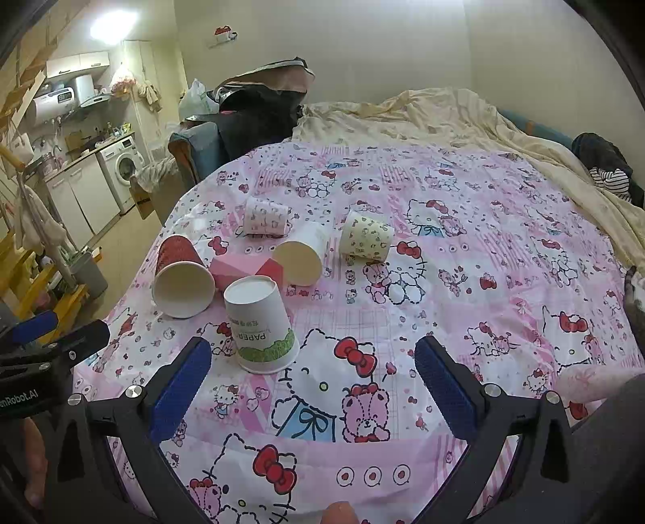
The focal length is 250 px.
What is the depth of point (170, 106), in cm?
247.5
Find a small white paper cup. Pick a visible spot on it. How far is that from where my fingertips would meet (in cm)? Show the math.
Where the fingertips would meet: at (314, 336), depth: about 12.9 cm
Small white paper cup: at (366, 237), depth: about 34.5 cm
Ahead = object depth - fingertip depth = 34.5 - 12.9 = 21.6 cm
Right of the fingertips: about 7.5 cm
Down from the fingertips: about -8.0 cm
Straight-line distance = sqrt(ahead^2 + right^2 + down^2) = sqrt(21.6^2 + 7.5^2 + (-8.0)^2) = 24.2 cm
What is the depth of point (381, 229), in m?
0.346
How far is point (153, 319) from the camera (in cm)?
29.3
